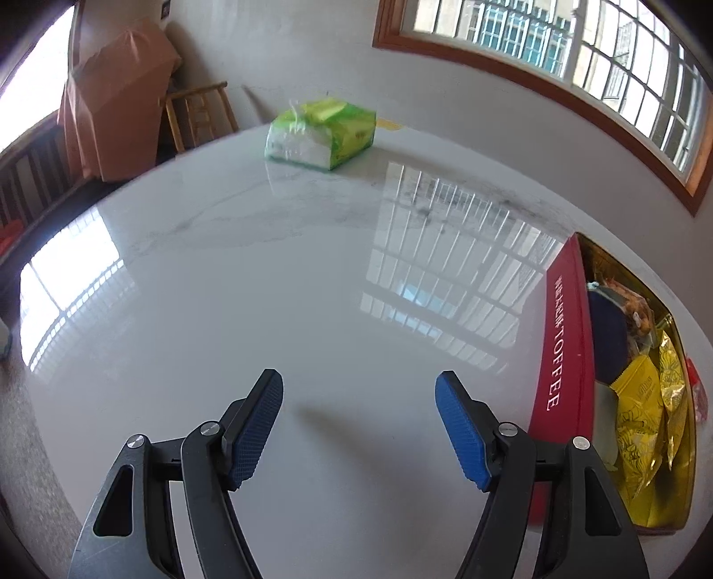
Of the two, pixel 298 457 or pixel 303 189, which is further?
pixel 303 189

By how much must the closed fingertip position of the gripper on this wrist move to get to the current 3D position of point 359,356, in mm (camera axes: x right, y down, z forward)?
(2, -5, 13)

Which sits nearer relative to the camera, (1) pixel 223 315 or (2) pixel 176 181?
(1) pixel 223 315

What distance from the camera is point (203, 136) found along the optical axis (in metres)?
1.10

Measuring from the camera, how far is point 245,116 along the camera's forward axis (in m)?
1.22

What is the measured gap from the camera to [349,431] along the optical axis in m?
0.12

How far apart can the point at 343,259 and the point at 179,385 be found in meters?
0.13

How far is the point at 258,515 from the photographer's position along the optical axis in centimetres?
8.5

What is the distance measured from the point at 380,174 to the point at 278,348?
0.24m

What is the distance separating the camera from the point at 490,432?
0.07 m

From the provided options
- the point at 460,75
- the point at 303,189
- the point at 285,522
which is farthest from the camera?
the point at 460,75

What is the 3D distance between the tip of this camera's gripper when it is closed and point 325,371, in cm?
1.7

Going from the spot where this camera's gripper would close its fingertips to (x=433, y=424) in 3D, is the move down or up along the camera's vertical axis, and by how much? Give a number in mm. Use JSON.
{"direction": "down", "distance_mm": 27}

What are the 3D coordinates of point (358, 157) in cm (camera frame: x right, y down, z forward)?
(0.1, -18.9, 32.5)

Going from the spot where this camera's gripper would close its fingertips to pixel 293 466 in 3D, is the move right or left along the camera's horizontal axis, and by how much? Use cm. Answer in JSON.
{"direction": "left", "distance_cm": 2.8}

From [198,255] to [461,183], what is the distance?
12.39 inches

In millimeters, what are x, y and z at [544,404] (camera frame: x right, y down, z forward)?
(106, 58, 120)

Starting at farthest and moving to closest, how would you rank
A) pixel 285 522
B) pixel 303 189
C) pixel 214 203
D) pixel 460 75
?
1. pixel 460 75
2. pixel 303 189
3. pixel 214 203
4. pixel 285 522

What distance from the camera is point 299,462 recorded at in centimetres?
10.5

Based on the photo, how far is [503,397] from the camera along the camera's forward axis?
13.5 centimetres

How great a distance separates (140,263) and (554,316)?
0.32 metres

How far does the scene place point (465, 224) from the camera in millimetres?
248

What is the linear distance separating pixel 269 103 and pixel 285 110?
123 mm

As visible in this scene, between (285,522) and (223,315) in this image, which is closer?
(285,522)

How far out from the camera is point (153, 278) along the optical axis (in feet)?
0.52

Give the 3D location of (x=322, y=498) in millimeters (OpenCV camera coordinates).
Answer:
(-15, 85, 95)
